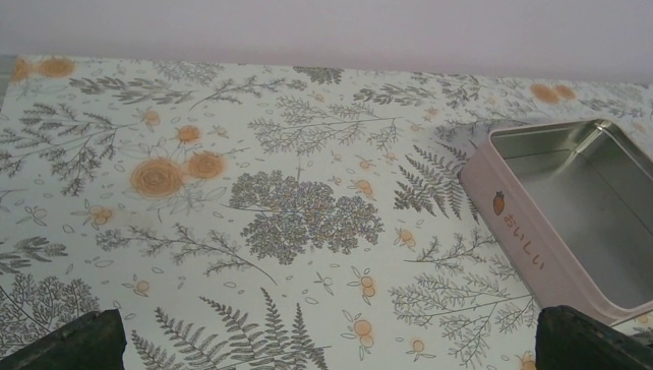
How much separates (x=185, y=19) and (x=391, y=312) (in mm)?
330

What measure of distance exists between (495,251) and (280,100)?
250 millimetres

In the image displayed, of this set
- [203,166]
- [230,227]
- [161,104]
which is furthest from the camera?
[161,104]

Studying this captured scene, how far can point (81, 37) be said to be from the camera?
413 millimetres

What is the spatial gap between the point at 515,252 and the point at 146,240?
0.301 metres

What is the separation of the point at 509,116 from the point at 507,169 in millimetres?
175

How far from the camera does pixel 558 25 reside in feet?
1.765

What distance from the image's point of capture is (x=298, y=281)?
0.327m

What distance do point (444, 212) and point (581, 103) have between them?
32.6cm

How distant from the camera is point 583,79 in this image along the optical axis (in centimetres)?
63.0

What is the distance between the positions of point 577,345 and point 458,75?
1.695 feet

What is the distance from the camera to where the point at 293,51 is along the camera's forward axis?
0.481m

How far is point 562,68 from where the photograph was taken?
602 mm

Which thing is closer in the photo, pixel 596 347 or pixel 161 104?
pixel 596 347

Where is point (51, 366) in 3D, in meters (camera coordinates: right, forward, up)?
(-0.045, 0.071, -0.029)

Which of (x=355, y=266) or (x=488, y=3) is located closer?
(x=355, y=266)

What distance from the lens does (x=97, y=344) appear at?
8.5cm

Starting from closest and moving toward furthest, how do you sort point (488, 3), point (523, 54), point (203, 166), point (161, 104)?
point (203, 166), point (161, 104), point (488, 3), point (523, 54)

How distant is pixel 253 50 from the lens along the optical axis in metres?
0.469

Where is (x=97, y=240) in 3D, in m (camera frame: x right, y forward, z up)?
(-0.162, 0.307, -0.039)

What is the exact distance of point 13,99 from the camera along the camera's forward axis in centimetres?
36.3

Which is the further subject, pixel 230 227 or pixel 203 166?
pixel 203 166

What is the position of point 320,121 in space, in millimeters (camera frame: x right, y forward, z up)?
(-6, 439, 64)
